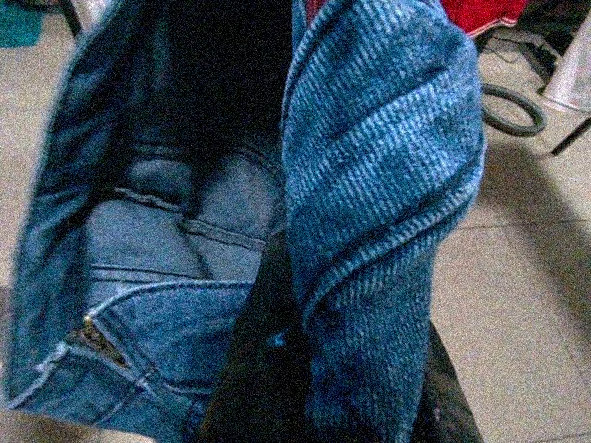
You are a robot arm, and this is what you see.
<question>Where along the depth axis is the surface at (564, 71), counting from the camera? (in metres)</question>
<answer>0.670 m</answer>
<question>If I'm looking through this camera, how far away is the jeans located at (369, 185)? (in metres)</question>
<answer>0.055 m</answer>
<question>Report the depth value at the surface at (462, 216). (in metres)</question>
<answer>0.058 m</answer>
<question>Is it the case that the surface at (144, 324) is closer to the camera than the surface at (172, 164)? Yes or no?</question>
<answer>yes</answer>
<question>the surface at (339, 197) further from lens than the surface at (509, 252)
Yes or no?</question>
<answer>no</answer>
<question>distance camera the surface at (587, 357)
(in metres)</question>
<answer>0.891 m</answer>
